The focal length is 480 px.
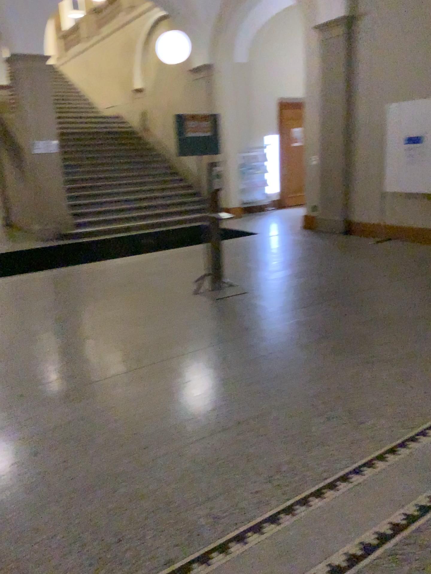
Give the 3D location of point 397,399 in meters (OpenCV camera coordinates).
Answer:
(1.04, 0.68, 2.72)

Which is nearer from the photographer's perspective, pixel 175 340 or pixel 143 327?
pixel 175 340

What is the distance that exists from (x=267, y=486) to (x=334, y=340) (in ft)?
5.75

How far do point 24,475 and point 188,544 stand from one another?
93 centimetres

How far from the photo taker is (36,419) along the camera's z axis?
274cm

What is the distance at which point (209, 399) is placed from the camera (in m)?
2.85

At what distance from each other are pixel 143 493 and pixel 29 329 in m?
2.59

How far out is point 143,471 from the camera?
2.22 m

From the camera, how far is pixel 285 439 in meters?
2.40

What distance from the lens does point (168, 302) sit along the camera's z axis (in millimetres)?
4781

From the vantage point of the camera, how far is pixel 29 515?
6.49 feet

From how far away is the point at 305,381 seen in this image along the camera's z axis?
119 inches

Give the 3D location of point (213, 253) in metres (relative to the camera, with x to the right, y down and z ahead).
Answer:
(-0.01, -0.29, 4.99)

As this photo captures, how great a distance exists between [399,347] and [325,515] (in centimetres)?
185

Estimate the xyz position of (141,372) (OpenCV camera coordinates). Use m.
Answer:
(-0.50, 0.63, 3.26)

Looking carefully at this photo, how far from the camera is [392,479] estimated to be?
2.01m

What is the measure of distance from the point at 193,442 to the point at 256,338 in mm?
1431

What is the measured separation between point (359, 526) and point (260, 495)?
0.41 m

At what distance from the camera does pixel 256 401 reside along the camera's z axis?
9.18 feet
